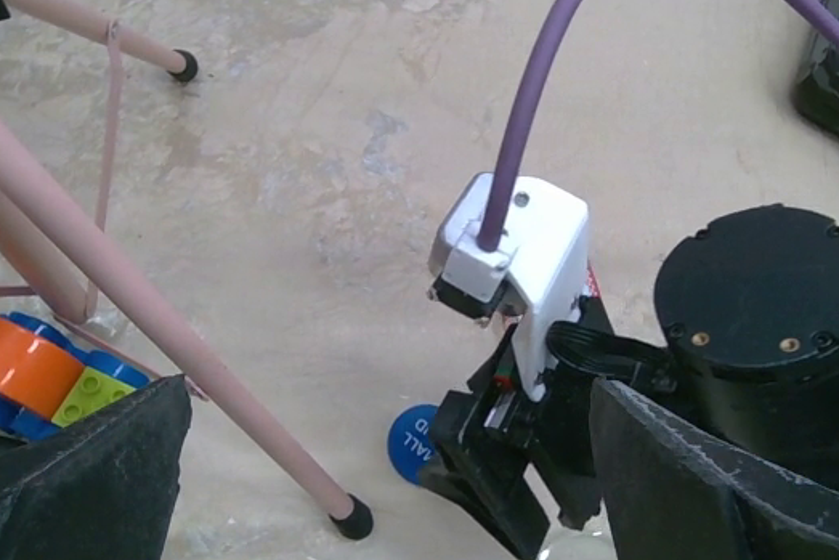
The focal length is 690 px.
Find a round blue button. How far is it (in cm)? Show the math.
Pixel: (408, 437)
Opposite edges: (408, 479), (414, 406)
Apparent span = √((414 - 408)² + (479 - 406)²) = 73 px
Physical span ≈ 4.3 cm
Distance from the camera = focal length · physical span / apparent span = 690 · 4.3 / 73 = 40.6 cm
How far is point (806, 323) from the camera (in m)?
0.172
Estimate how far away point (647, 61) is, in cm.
59.6
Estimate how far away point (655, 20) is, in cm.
62.1
